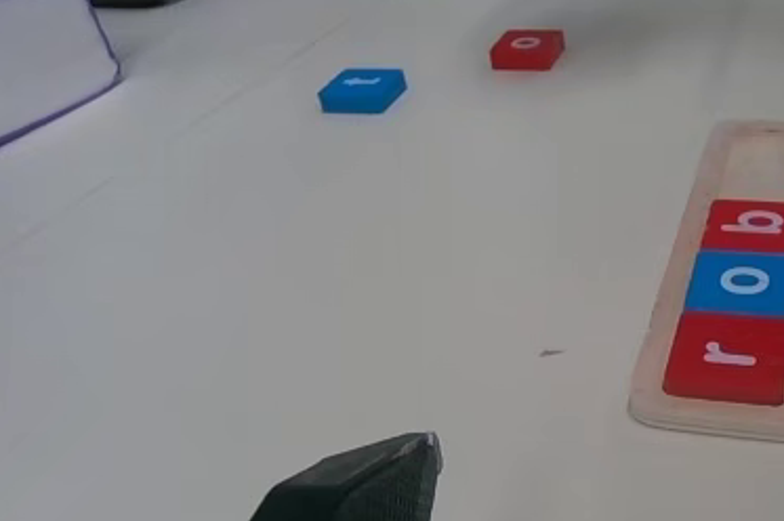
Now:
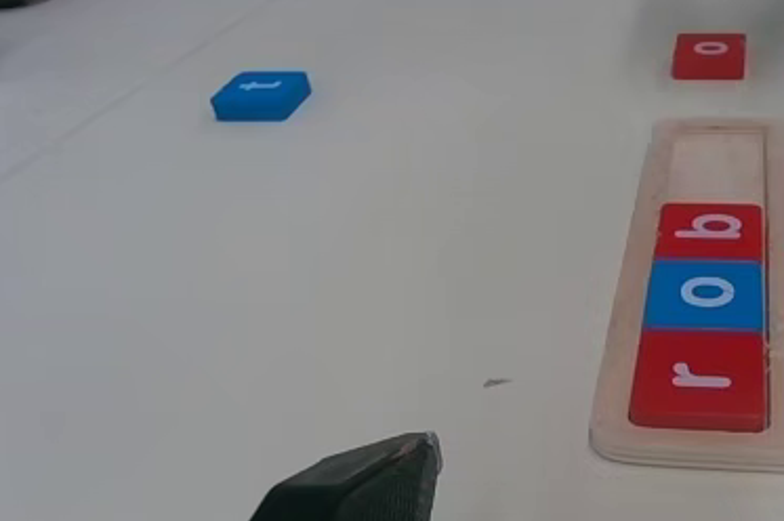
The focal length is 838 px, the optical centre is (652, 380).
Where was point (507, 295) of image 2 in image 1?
[567, 277]
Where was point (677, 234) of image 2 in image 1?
[723, 227]
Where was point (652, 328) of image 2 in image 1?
[691, 310]
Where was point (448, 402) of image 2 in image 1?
[507, 368]
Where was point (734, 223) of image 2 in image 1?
[777, 220]
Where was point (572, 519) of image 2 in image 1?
[605, 473]
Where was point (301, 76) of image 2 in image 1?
[398, 73]
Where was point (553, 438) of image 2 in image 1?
[596, 403]
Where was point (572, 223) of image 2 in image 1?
[631, 215]
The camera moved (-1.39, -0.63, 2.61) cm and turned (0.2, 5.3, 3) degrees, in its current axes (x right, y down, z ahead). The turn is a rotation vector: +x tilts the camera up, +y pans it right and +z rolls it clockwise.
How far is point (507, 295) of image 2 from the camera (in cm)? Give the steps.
Same point in image 1: (567, 277)
Lens distortion: small
Without the rotation = (567, 277) rotated by (-0.2, -5.3, -3) degrees = (482, 285)
Disparity in x = 482 - 507 = -25 px
Pixels from centre = 482 - 652 = -170 px
Depth = (focal length * move right - pixels from centre * move ahead) / disparity = (838 * (-1.39) - (-170) * 2.61) / (-25) = (-1164.82 - (-443.7)) / (-25) = -721.12 / (-25) = 28.8 cm
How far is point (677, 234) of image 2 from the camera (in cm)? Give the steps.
Same point in image 1: (723, 227)
Lens distortion: small
Without the rotation = (723, 227) rotated by (-0.2, -5.3, -3) degrees = (637, 229)
Disparity in x = 637 - 677 = -40 px
Pixels from centre = 637 - 652 = -15 px
Depth = (focal length * move right - pixels from centre * move ahead) / disparity = (838 * (-1.39) - (-15) * 2.61) / (-40) = (-1164.82 - (-39.15)) / (-40) = -1125.67 / (-40) = 28.1 cm
